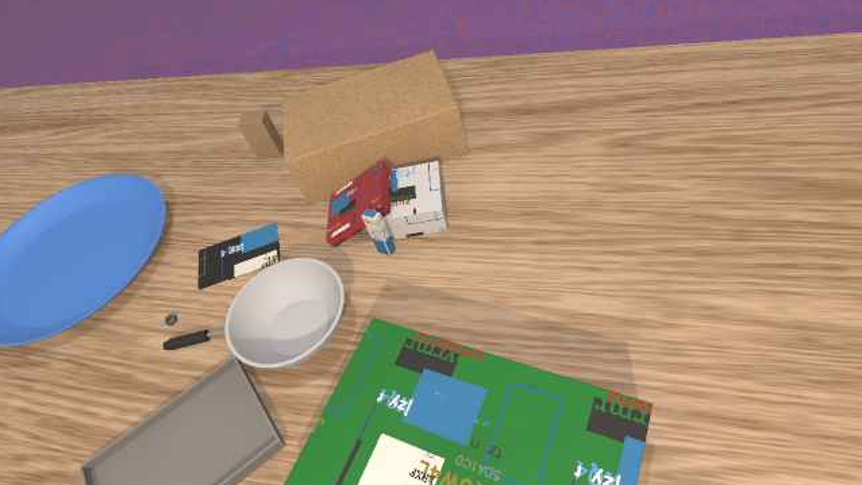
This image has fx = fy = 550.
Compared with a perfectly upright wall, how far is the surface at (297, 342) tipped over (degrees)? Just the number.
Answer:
90
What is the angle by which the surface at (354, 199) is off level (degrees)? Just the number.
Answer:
29
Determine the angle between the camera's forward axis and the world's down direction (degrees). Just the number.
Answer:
39
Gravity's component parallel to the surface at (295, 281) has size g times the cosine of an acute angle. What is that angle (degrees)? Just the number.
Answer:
37
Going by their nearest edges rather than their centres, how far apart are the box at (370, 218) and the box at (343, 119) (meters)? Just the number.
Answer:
0.085
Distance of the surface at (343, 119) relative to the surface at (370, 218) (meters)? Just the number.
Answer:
0.135
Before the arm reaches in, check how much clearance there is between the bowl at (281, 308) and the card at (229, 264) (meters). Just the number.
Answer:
0.044
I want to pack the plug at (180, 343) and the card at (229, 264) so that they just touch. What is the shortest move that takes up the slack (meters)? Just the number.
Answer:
0.053
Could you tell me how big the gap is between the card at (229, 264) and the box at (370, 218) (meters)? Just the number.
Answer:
0.101
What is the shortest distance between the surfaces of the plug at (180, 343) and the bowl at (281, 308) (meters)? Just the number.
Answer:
0.026
